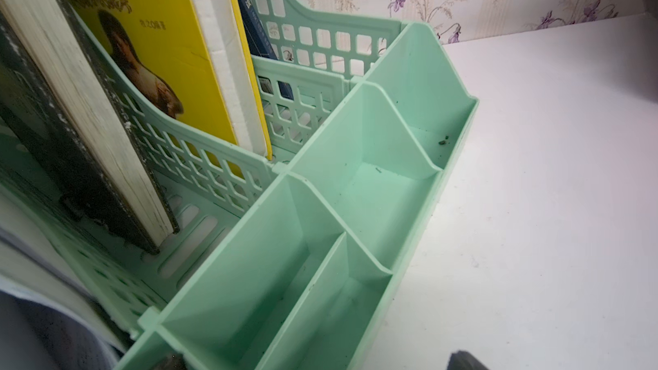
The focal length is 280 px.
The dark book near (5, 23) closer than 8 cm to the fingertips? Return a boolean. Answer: false
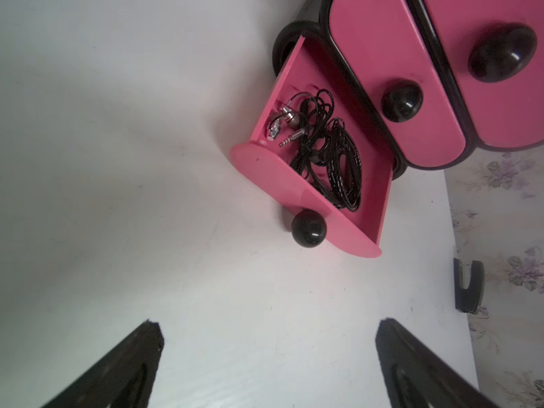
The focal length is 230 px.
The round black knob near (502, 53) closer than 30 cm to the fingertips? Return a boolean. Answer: true
